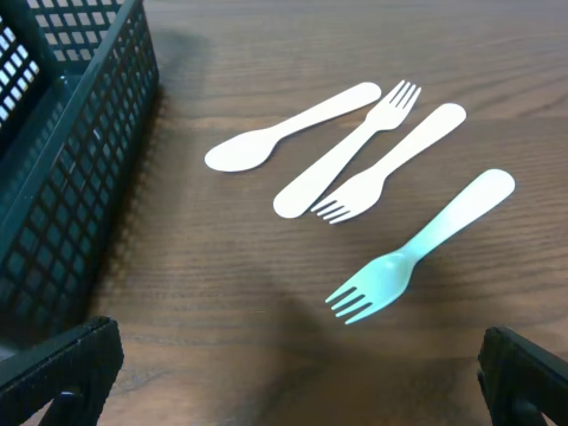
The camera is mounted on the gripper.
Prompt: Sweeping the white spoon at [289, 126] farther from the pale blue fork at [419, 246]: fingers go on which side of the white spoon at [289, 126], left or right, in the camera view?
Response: right

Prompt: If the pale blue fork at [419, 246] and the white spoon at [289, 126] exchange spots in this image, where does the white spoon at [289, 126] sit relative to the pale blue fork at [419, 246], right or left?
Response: right

